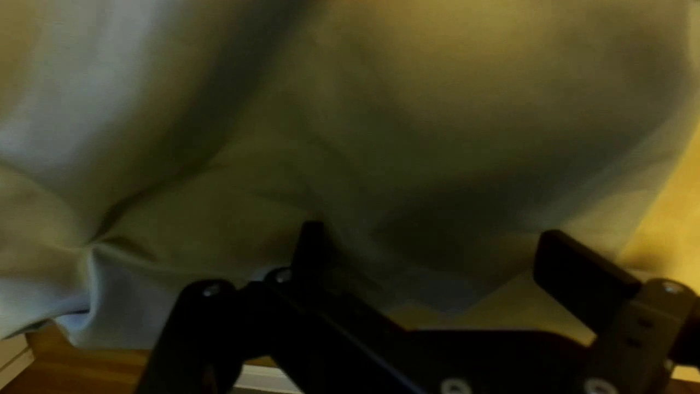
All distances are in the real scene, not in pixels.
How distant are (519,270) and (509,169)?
0.145 ft

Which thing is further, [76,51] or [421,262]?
[421,262]

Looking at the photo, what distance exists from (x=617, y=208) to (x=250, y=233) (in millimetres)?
135

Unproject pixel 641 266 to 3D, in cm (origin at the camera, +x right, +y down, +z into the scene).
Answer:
(11.0, 2.6, 15.3)

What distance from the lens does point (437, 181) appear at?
0.471 feet

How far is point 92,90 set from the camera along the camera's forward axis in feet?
0.378

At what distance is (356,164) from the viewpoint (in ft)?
0.476

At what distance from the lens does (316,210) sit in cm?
15.4

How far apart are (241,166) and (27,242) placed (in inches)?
3.20

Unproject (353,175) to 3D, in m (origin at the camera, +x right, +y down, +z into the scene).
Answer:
(0.000, -0.008, 0.147)

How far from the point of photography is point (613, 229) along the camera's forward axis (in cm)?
14.6

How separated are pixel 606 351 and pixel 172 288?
14.7 centimetres

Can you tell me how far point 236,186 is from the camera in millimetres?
152

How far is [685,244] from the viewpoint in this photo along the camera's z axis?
14.8cm

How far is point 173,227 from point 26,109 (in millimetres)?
58

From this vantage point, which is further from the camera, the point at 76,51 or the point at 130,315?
the point at 130,315

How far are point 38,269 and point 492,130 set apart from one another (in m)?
0.172

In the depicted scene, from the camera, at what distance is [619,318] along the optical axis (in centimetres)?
9.1

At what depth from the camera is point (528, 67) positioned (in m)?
0.126

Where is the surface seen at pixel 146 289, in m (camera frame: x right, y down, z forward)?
(-0.081, 0.036, 0.159)
